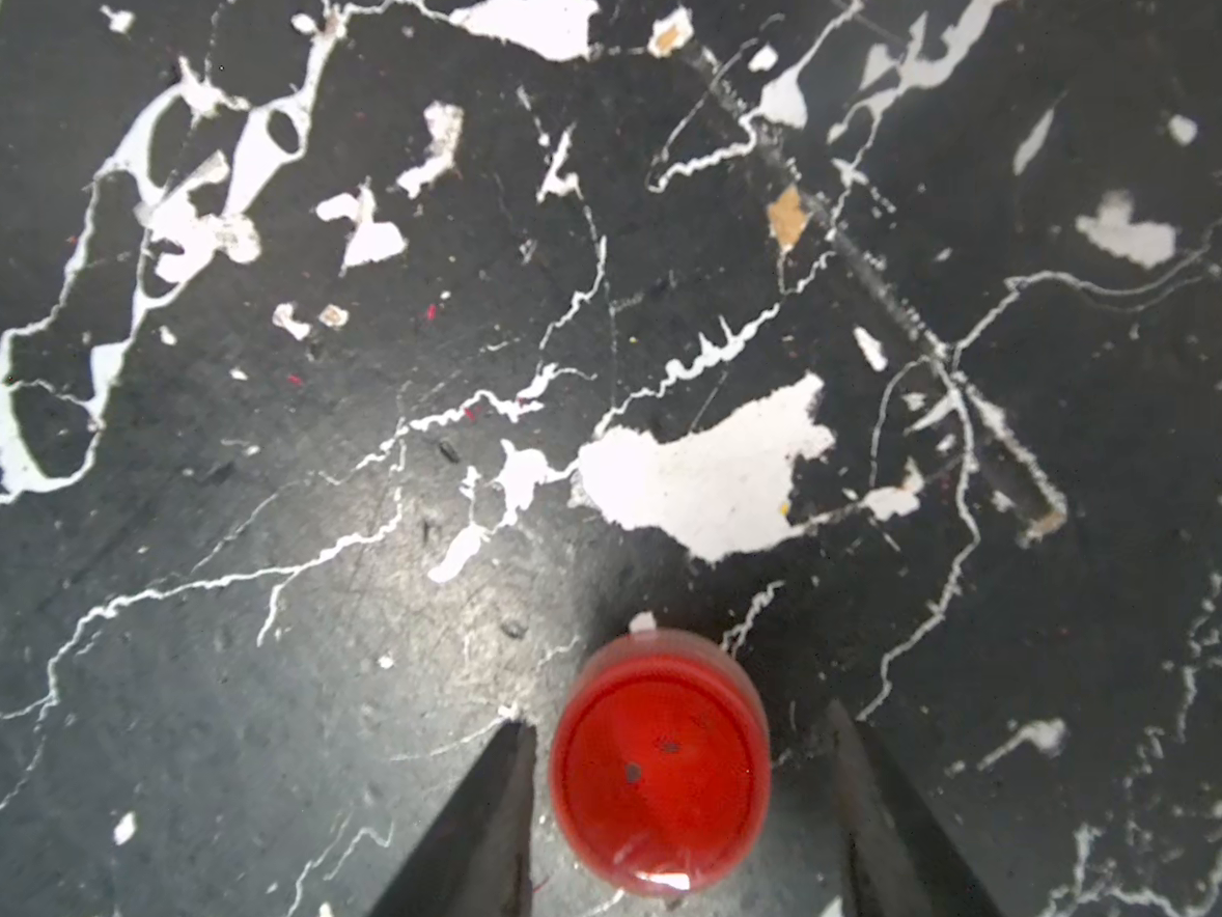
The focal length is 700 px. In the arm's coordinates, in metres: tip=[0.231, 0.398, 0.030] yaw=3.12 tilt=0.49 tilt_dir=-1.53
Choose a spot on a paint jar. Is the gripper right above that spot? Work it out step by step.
Paint jar: pixel (664, 731)
Where the gripper would land: (692, 754)
Gap right in the image ≈ -0.004 m
Gap up in the image ≈ 0.003 m
Image right, in the arm's axes = (cos(yaw), sin(yaw)) = (cos(3.12), sin(3.12)) = (-1.000, 0.022)
Image up, in the arm's axes = (-sin(yaw), cos(yaw)) = (-0.022, -1.000)
Move = gap right × image right + gap up × image up = -0.004 × (-1.000, 0.022) + 0.003 × (-0.022, -1.000) = (0.004, -0.003) m
New position = tip + move = (0.231, 0.398) + (0.004, -0.003) = (0.235, 0.395) m
Distance to move = √(0.004² + (-0.003)²) = 0.005 m
Lined up (within 0.02 m)? 0.005 < 0.02, so yes
